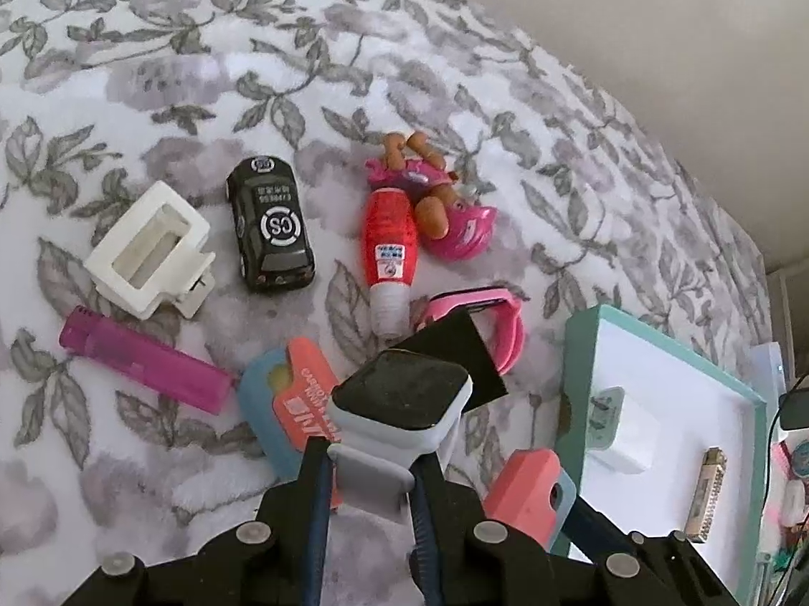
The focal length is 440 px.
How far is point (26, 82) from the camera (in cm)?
17.4
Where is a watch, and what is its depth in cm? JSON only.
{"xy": [396, 412], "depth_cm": 11.1}
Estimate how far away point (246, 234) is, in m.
0.188
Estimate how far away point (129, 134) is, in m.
0.195
